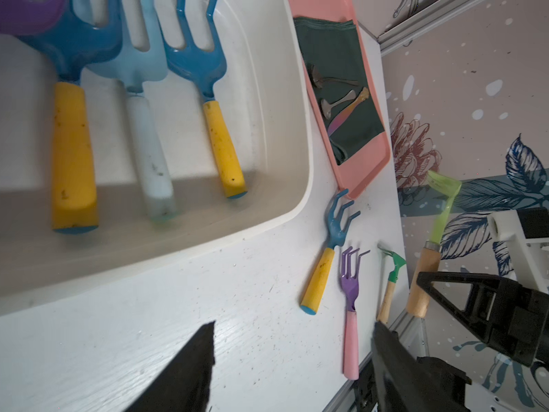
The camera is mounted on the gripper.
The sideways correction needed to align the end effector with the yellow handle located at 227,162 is 7.2 cm left.
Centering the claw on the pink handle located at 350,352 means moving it 10.1 cm right and 31.6 cm down.
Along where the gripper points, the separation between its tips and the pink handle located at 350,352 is 18.7 cm.
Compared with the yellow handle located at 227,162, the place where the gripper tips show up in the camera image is lower.
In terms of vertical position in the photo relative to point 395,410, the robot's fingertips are further up.
